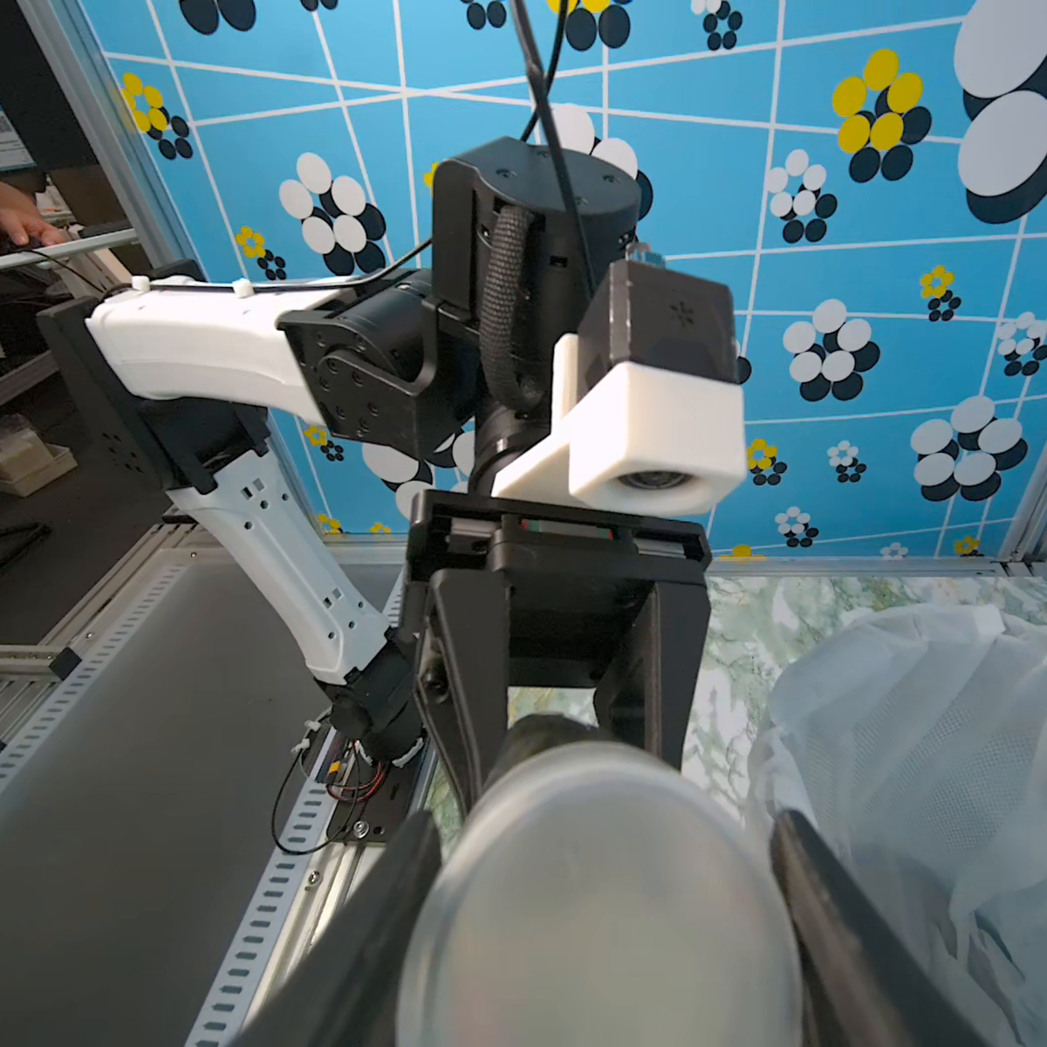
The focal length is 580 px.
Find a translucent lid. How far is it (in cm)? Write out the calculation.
Location: (604, 925)
Endpoints: (429, 894), (779, 894)
Size in pixels = 779 − 429 = 350 px
True size ≈ 4.6 cm
Depth = focal length × true size / size in pixels = 580 × 4.6 / 350 = 7.6 cm
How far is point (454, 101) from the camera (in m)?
0.54
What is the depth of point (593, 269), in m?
0.20
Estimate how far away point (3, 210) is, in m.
0.77
